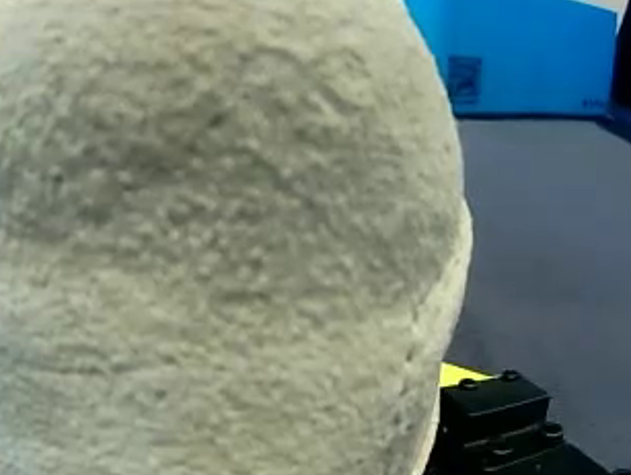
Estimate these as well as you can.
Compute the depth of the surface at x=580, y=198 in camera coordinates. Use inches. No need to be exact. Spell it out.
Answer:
Ten inches
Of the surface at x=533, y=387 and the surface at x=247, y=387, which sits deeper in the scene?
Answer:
The surface at x=533, y=387
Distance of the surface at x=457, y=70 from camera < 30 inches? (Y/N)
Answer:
Y
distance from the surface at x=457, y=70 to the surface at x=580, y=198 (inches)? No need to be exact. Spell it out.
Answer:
Seven inches
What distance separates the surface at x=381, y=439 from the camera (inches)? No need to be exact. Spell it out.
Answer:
Two inches
